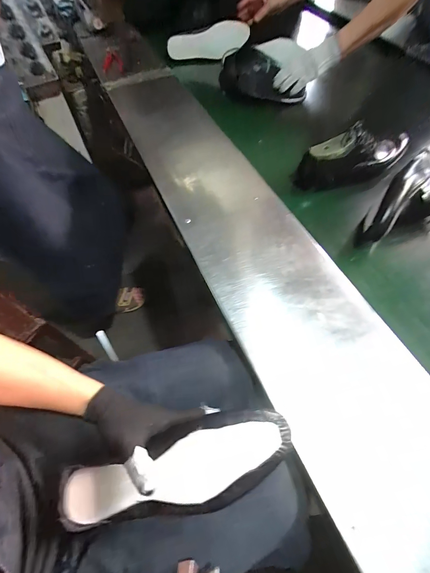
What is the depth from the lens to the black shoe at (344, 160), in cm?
66.2
